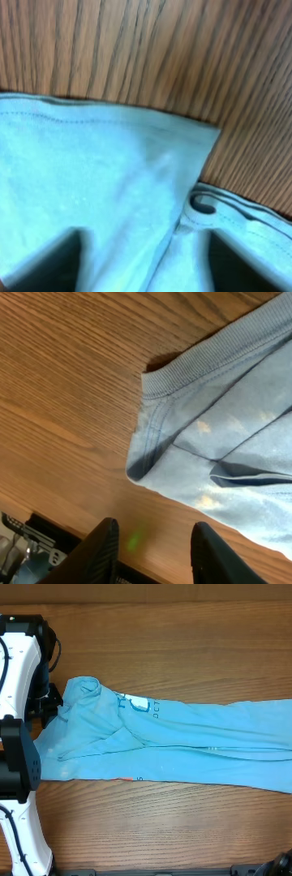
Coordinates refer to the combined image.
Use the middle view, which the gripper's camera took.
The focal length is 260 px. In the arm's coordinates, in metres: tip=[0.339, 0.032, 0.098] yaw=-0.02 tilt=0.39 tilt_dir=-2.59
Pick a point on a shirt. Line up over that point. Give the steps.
Shirt: pixel (285, 430)
Going straight down, the gripper lands at: (208, 398)
Error right in the image ≈ 0.052 m
Error up in the image ≈ -0.013 m
Image right, in the arm's axes = (cos(yaw), sin(yaw)) = (cos(-0.02), sin(-0.02)) = (1.000, -0.020)
Image up, in the arm's axes = (-sin(yaw), cos(yaw)) = (0.020, 1.000)
Move = error right × image right + error up × image up = 0.052 × (1.000, -0.020) + (-0.013) × (0.020, 1.000) = (0.052, -0.014) m
Target = tip + move = (0.339, 0.032) + (0.052, -0.014) = (0.391, 0.018) m
Length of the move = √(0.052² + (-0.014)²) = 0.054 m
Lined up before moving (within 0.02 m)? 0.054 ≥ 0.02, so no
